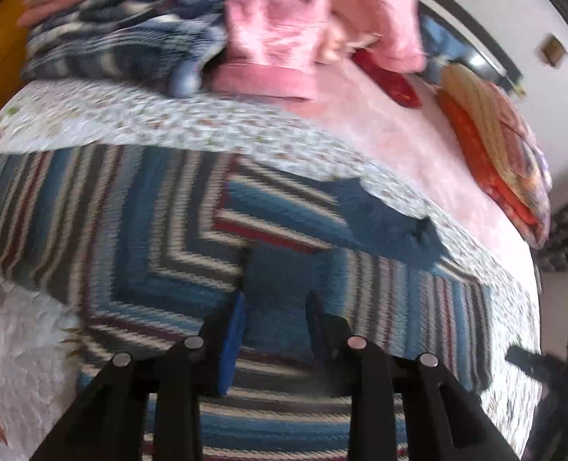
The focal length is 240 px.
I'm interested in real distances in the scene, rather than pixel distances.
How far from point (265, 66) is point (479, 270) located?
1.644ft

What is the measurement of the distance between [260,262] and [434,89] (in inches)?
47.37

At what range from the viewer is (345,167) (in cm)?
30.9

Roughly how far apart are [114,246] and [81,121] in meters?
0.197

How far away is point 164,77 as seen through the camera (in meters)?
0.233

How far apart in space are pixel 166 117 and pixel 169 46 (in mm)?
95

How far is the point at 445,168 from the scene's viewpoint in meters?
0.470

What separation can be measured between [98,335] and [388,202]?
0.352 metres

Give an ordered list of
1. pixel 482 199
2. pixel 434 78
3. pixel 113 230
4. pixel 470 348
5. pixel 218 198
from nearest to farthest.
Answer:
pixel 113 230 → pixel 218 198 → pixel 470 348 → pixel 482 199 → pixel 434 78

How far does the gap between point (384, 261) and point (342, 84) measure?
1.347ft

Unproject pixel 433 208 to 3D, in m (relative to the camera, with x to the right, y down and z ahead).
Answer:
(0.258, -0.040, 0.361)

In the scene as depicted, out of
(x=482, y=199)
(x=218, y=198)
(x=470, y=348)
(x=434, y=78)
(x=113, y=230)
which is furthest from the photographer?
(x=434, y=78)

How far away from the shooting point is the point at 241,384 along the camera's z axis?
0.508 feet

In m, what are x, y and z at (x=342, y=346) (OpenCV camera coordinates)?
(0.022, 0.041, 0.079)

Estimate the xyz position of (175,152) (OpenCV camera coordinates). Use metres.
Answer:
(-0.109, -0.081, 0.221)

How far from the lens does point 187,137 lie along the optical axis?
242mm

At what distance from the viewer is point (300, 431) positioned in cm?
14.8

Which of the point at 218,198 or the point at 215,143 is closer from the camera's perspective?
the point at 218,198

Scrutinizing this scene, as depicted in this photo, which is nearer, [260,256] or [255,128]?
[260,256]

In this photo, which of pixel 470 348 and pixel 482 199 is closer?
pixel 470 348

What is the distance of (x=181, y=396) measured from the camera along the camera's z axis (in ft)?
0.166

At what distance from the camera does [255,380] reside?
0.160 m

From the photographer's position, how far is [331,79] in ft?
1.462
